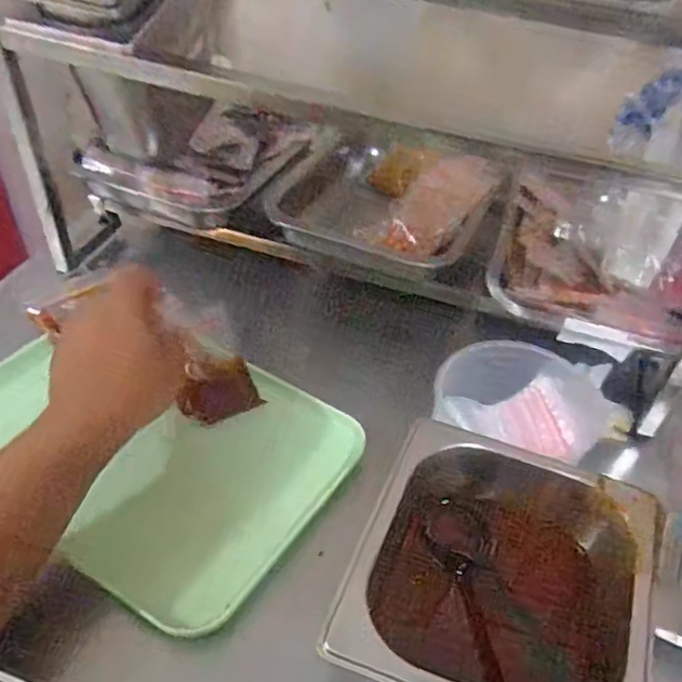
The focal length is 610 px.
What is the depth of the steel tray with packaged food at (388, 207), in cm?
62.6
